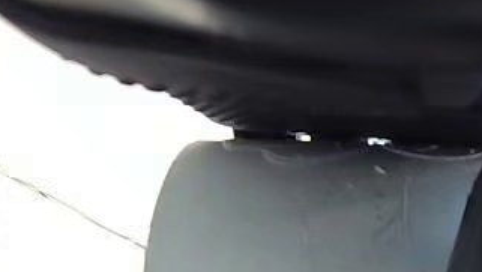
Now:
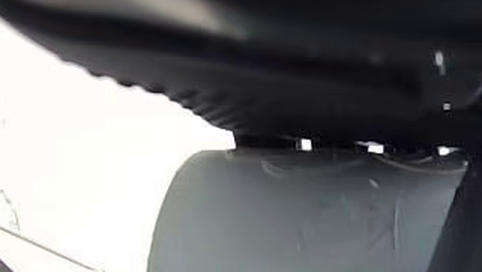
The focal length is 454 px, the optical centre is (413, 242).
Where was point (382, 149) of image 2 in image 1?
moved
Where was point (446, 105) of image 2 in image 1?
on the gripper
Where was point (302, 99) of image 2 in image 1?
on the gripper
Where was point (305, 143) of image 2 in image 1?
moved
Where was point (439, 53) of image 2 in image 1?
moved
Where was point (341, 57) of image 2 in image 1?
on the gripper
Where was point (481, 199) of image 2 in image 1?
on the gripper
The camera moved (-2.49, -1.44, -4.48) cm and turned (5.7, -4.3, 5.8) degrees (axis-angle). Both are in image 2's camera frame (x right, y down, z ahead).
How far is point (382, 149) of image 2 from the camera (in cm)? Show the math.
In image 1: it moved, so can't triangulate
Estimated depth ≈ 7.9 cm
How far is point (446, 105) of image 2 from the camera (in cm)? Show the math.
In image 1: it moves with the camera, so can't triangulate
Estimated depth ≈ 5.9 cm
